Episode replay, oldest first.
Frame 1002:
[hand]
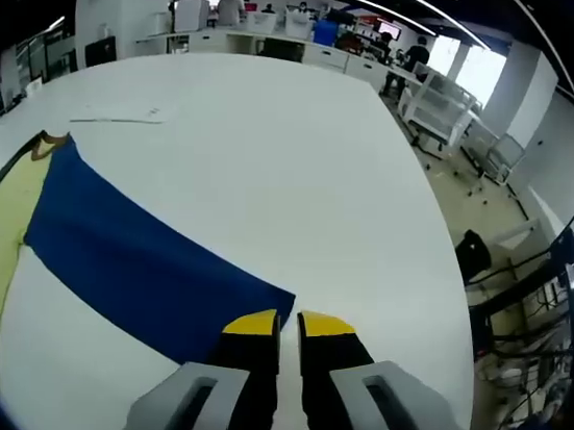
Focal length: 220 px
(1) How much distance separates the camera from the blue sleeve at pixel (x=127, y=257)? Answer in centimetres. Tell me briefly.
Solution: 14.5 cm.
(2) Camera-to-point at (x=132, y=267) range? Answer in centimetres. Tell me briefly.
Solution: Maybe 14.3 cm.
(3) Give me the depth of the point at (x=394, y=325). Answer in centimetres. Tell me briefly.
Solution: 15.6 cm.
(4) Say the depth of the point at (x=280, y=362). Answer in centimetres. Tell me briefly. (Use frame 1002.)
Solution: 12.8 cm or so.
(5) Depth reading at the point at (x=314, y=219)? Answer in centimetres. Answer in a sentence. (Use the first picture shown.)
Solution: I'd estimate 21.6 cm.
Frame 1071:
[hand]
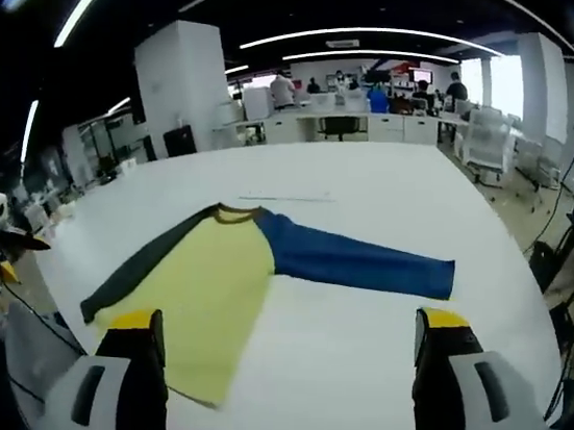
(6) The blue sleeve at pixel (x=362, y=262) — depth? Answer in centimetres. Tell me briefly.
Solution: Around 34.3 cm.
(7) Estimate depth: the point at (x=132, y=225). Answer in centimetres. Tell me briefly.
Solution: 60.0 cm from the camera.
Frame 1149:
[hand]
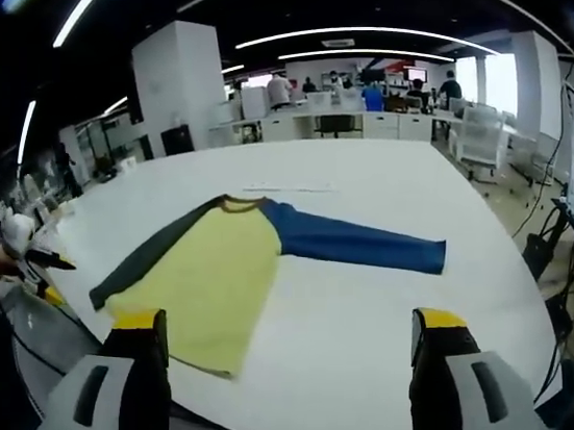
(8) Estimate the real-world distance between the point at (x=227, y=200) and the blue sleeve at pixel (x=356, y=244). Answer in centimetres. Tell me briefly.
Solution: About 38.4 cm.
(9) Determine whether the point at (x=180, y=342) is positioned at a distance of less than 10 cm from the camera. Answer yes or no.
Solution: No
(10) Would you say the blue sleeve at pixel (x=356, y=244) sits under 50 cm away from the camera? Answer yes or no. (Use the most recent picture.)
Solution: Yes
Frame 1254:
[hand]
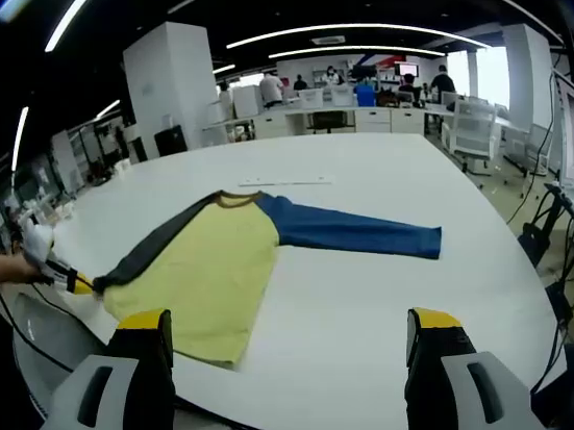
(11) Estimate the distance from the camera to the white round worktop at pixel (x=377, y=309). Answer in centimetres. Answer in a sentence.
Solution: It's 25.5 cm away.
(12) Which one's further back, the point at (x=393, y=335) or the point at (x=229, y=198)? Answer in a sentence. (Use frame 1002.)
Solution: That's the point at (x=229, y=198).
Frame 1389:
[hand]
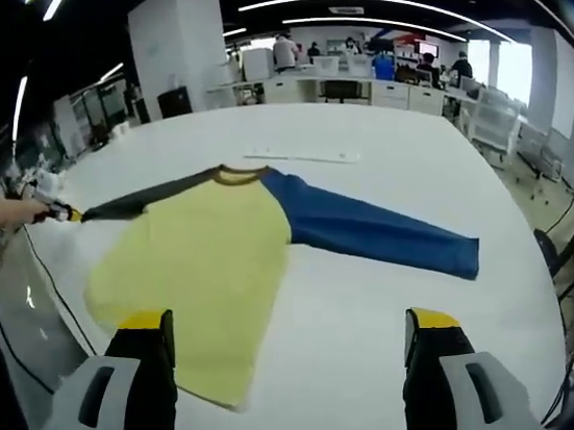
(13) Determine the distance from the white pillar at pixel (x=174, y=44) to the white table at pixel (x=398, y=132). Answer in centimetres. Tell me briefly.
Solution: 293.2 cm
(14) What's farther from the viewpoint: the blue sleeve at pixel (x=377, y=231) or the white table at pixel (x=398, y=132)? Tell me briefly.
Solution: The white table, I'd say.
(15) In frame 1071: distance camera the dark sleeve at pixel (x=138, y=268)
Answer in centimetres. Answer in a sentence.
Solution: The depth is 40.2 cm.
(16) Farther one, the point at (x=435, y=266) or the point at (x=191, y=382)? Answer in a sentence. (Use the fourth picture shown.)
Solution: I'd go with the point at (x=435, y=266).
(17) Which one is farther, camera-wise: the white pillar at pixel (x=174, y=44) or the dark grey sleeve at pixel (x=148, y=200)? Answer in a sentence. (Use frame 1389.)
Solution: My answer is the white pillar.
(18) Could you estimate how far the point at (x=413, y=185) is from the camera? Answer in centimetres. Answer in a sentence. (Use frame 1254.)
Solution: The point at (x=413, y=185) sits about 51.6 cm away.
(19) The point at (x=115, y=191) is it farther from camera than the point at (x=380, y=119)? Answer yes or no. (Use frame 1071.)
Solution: No
